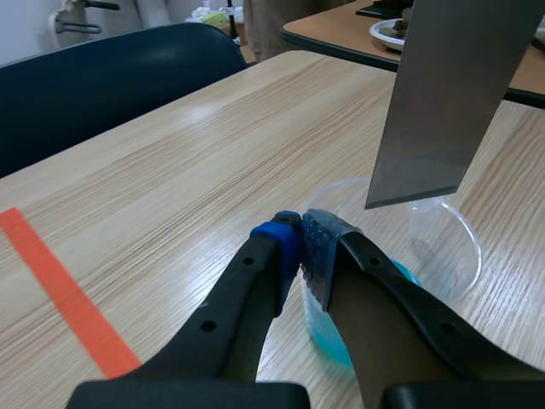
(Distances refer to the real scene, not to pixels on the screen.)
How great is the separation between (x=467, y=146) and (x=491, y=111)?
1.4cm

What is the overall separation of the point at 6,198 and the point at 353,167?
0.361 metres

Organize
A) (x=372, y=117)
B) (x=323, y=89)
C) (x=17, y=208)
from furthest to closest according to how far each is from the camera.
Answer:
(x=323, y=89) → (x=372, y=117) → (x=17, y=208)

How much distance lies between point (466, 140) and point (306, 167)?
0.238 m

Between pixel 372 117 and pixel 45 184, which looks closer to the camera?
pixel 45 184

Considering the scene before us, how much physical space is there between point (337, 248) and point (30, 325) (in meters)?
0.244

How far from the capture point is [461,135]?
0.400 feet

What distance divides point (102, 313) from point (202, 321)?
0.210 metres

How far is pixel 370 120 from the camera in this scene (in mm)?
424

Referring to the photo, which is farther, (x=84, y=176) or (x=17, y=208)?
(x=84, y=176)

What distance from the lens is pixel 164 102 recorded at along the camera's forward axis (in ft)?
1.672

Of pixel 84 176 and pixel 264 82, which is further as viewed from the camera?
pixel 264 82

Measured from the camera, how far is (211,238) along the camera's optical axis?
11.40 inches

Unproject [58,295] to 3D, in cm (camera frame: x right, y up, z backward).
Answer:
(-16.6, -6.4, -25.4)

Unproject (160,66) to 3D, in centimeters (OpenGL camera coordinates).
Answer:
(-17.5, 22.2, -50.7)

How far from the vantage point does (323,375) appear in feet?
0.668

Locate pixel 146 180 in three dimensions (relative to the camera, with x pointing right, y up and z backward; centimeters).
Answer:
(-13.6, 3.3, -35.4)

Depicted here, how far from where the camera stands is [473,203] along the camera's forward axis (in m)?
0.306

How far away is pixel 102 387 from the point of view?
0.048 meters

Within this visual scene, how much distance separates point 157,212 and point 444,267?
0.253 meters

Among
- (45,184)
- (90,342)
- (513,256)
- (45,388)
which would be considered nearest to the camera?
(45,388)

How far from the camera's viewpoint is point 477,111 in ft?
0.379

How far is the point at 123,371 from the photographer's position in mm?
210
